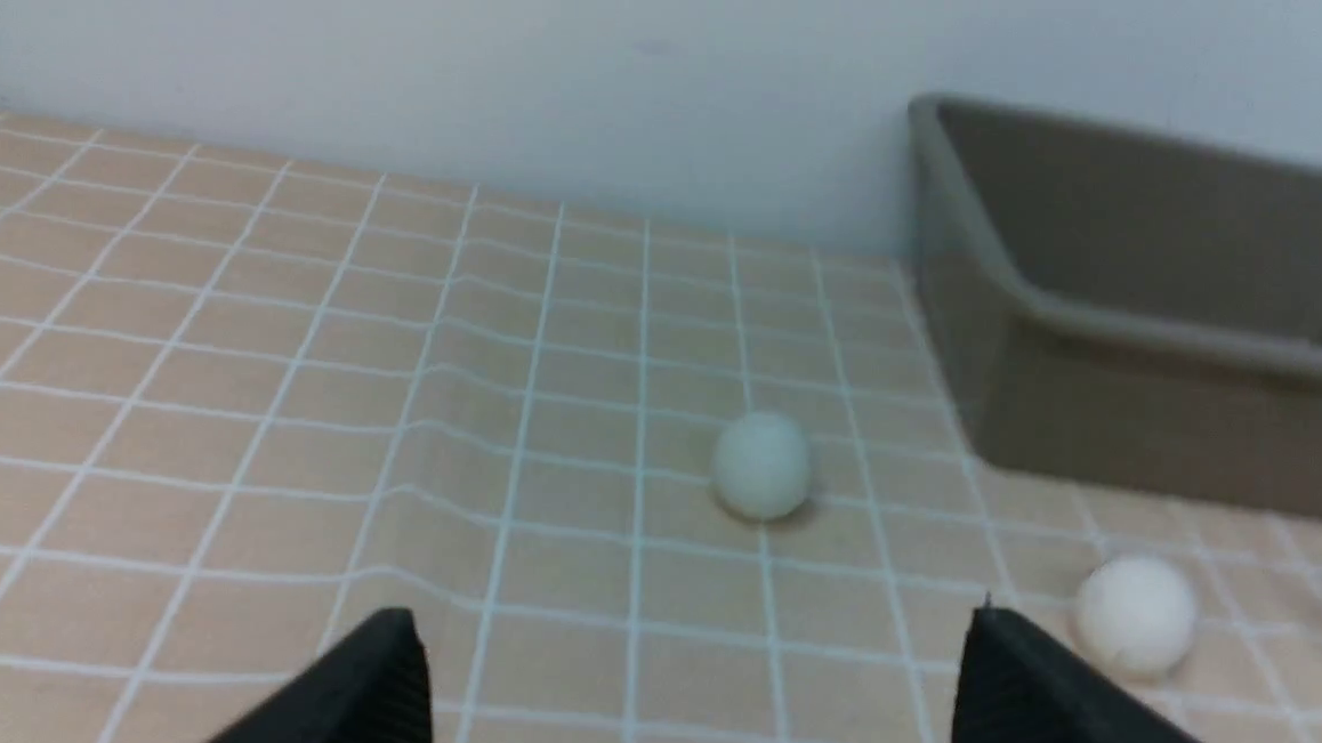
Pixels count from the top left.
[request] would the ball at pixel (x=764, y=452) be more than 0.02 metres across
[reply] Yes.
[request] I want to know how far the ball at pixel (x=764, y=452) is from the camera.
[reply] Looks like 37 centimetres.
